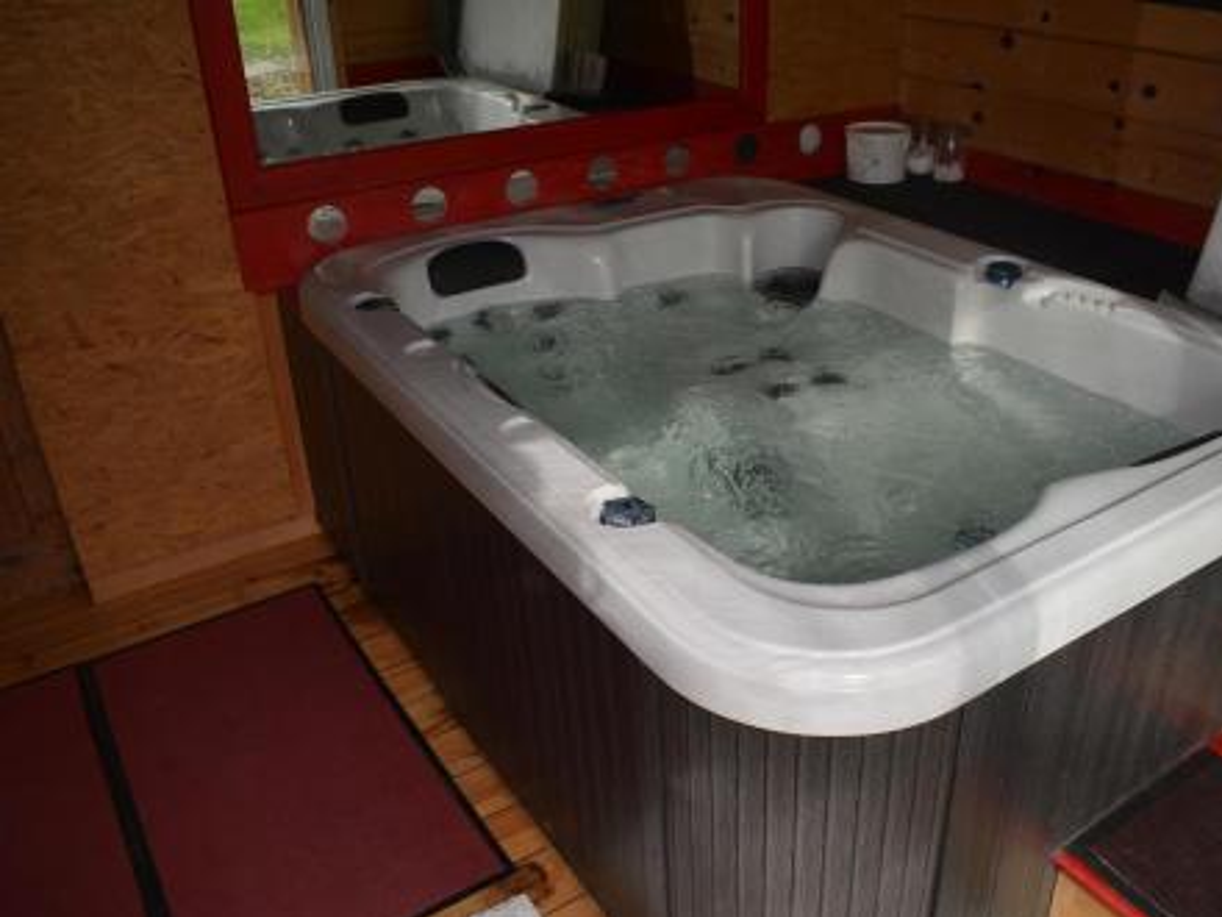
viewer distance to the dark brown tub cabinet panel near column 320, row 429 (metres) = 4.6
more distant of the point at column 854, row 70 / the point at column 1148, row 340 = point at column 854, row 70
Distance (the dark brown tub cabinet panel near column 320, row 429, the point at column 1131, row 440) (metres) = 2.2
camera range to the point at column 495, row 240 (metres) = 4.8
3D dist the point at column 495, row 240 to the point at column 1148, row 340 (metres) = 1.9
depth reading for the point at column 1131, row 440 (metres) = 4.2
